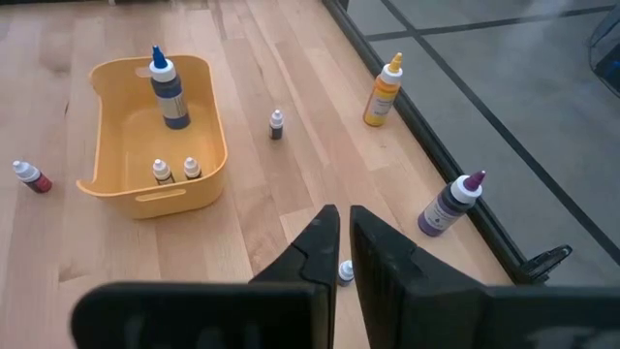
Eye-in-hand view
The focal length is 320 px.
Tell me how to nudge the arm so it's aiming right at the taller blue-labelled bottle @ column 165, row 78. Give it in mm. 182mm to the left; 31mm up
How far forward must the end effector still travel before its fingertips draw even with the small bottle @ column 31, row 175 in mm? 226mm
What's the remaining forward stroke to the taller blue-labelled bottle @ column 165, row 78 in mm? 294mm
Is the small bottle @ column 31, row 175 positioned to the left or right of the gripper in this frame? left
